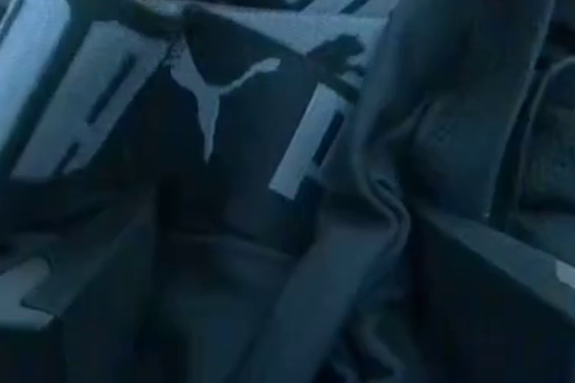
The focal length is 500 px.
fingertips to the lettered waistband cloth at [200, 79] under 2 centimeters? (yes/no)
no

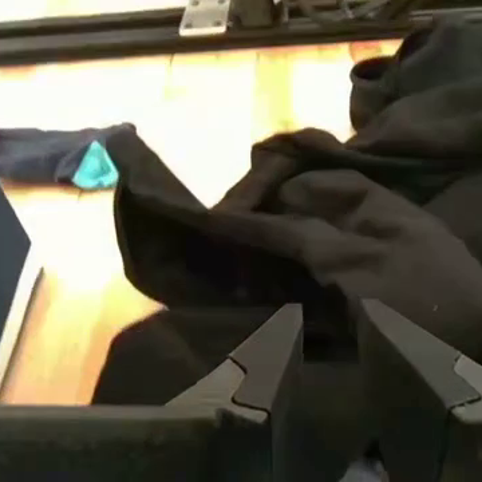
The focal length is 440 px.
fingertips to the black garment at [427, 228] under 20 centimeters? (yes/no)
yes

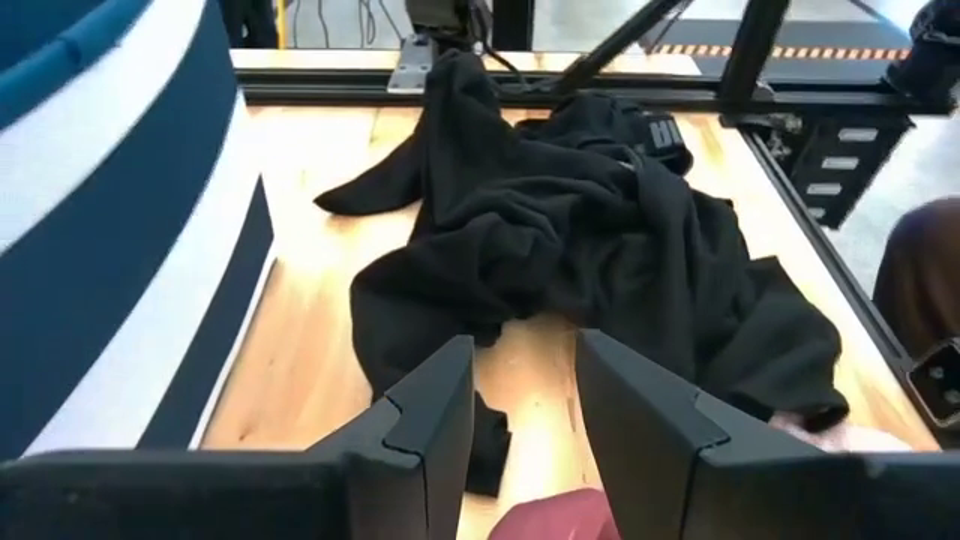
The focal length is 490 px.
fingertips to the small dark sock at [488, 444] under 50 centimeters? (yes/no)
yes

